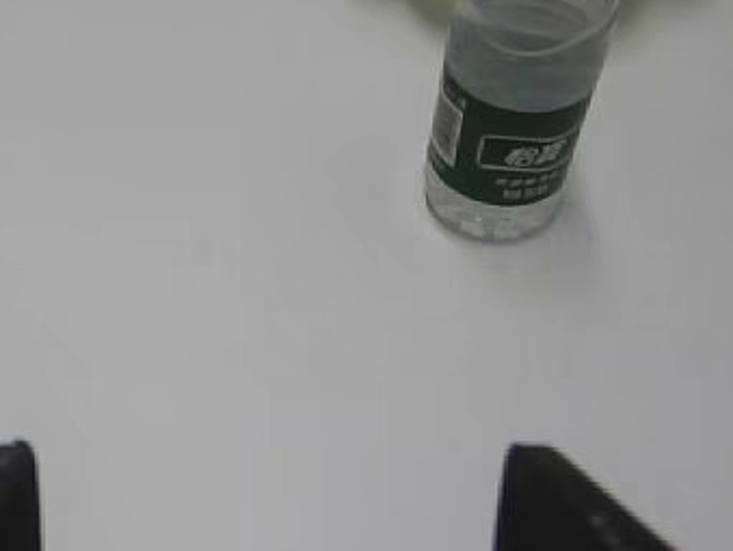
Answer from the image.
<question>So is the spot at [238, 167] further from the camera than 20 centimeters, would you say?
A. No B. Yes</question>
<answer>B</answer>
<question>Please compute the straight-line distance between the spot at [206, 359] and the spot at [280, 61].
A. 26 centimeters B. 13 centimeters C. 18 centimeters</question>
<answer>C</answer>
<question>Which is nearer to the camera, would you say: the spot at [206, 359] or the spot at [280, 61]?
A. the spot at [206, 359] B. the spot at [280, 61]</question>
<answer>A</answer>
